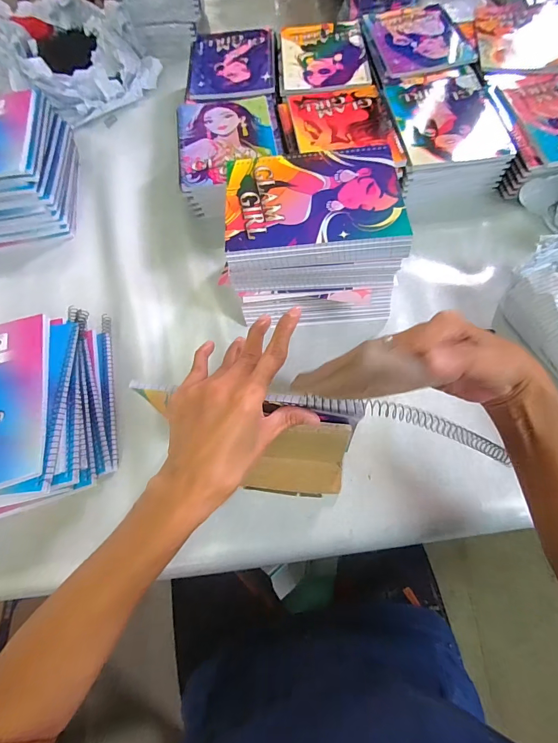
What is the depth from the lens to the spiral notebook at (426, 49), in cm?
66.1
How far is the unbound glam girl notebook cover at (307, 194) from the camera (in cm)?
41.3
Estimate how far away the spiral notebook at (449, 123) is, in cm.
56.6
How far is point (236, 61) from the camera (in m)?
0.659
